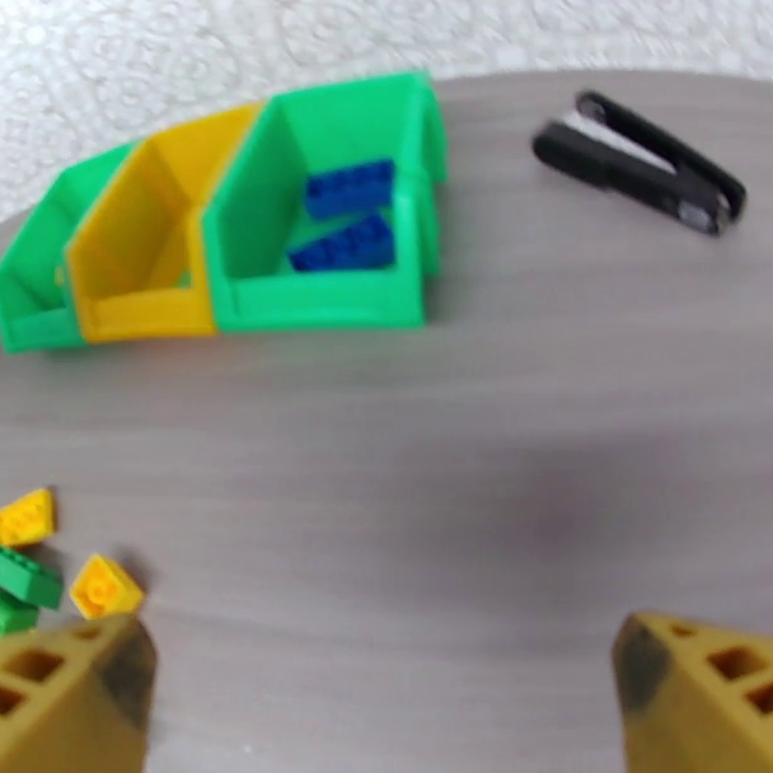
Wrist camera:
To bring the green lego near 32,584 into the middle of the view after focusing on the black stapler, should I tell the operator to pan left or right? Left.
To slide the black stapler to the nearest side edge of the photo, which way should it move, left or right? Right.
Reading the image from its top edge downward, does the black stapler come before the green lego near 32,584? Yes.
If the arm swaps the places of the yellow lego near 102,589 and the blue lego near 350,188, which way does the yellow lego near 102,589 travel in the image, left or right? Right.
Which direction, right or left in the image, do you nudge the yellow lego near 102,589 to move it nearer the blue lego near 350,188? Right.
If this image loads line by line from the bottom up, which of the green lego near 32,584 or the blue lego near 350,188 appears on screen first? The green lego.
